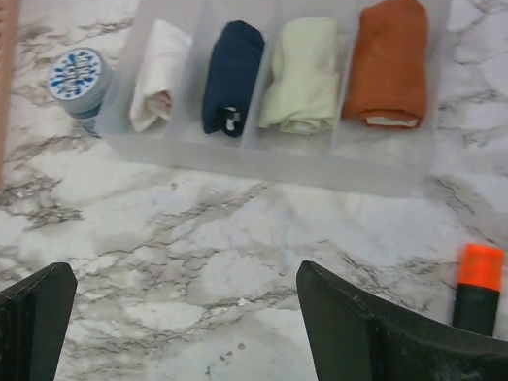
Does the navy roll at (x=232, y=78) surpass 0.7 in in width? -> Yes
How far does the blue-lidded jar at (x=79, y=78) sit from the orange-capped marker at (x=477, y=287) in inches? -> 15.2 in
Tell which is farther away: the navy roll at (x=232, y=78) or the orange-capped marker. -> The navy roll
Please report the distance between the lens and the whitish-pink roll at (x=158, y=75). I need it in inches. -> 14.3 in
